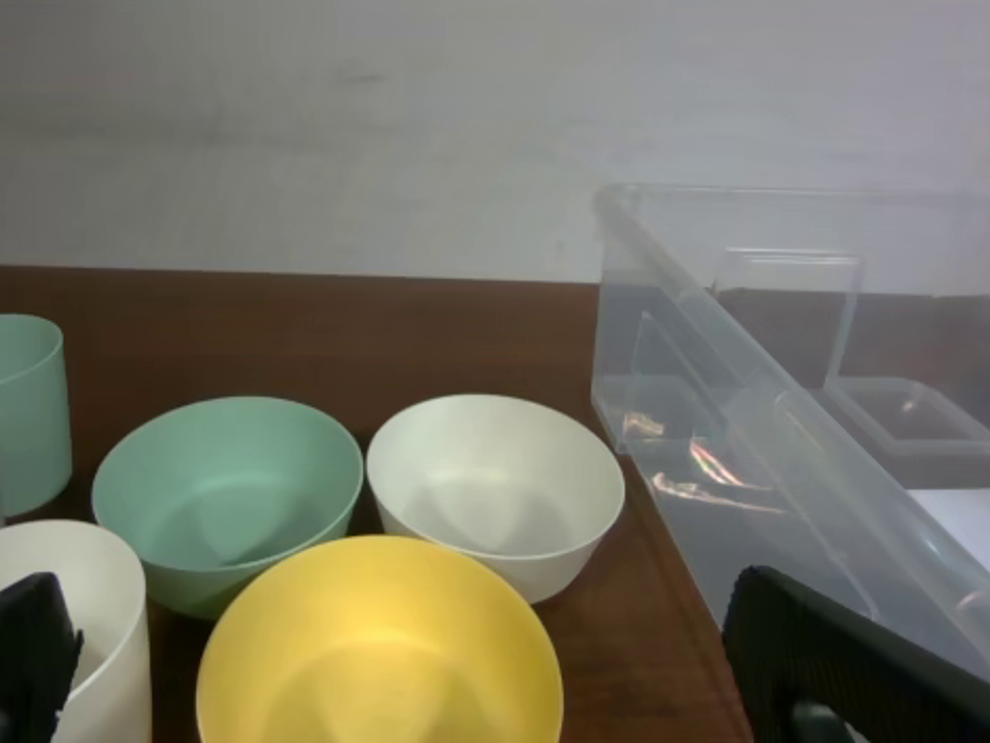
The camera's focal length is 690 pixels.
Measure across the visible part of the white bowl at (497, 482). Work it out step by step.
Real span ≈ 11.9 cm
Edge pixels: (382, 427), (601, 535)
Apparent span = sqrt((601 - 382)^2 + (535 - 427)^2) = 244 px
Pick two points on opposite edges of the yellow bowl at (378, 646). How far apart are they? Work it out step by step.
Real span ≈ 11.7 cm
Edge pixels: (212, 639), (547, 639)
Apparent span = 547 - 212 = 335 px
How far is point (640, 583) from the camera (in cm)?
32.6
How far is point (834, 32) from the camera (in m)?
0.524
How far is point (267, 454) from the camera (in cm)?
37.1
